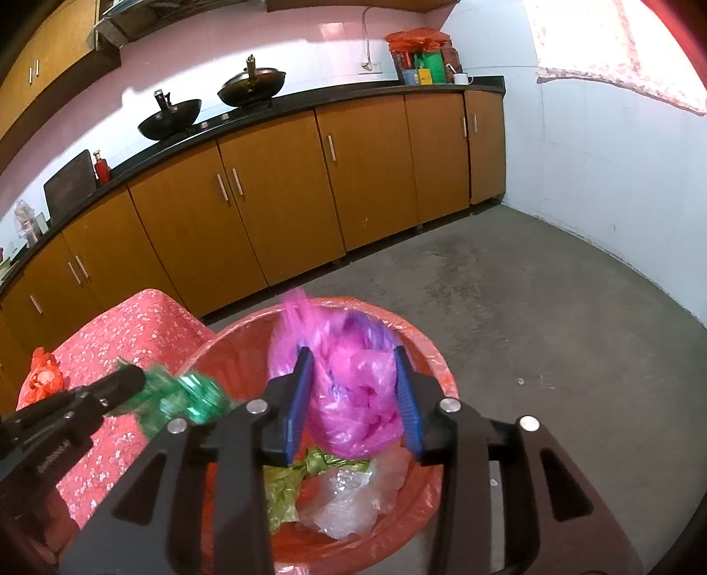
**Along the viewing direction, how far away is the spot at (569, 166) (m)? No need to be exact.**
About 0.97 m

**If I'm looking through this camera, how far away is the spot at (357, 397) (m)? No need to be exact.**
About 0.10 m

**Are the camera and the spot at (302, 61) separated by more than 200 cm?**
No

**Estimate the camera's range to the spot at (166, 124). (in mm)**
About 754 mm

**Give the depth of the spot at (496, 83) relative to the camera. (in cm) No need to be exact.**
About 108 cm

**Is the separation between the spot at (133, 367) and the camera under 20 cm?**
Yes

